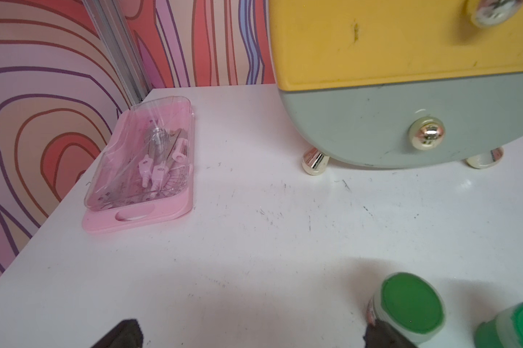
distance, fingertips to the pink case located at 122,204 ... 20 cm.
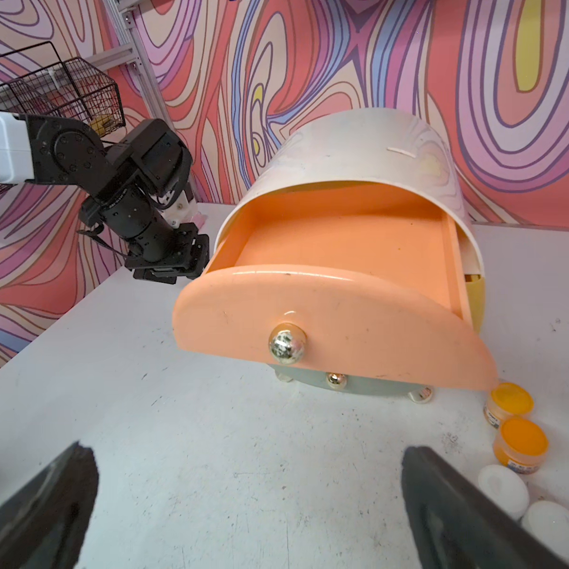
distance, fingertips to the round gold knob located at 287,336 ... 10 cm.
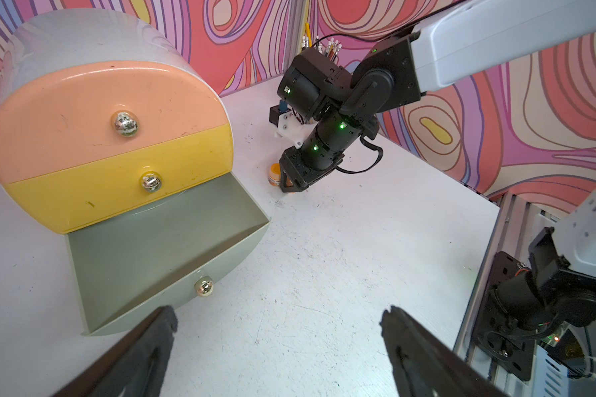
distance, fingertips to the yellow drawer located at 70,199 ... 26 cm.
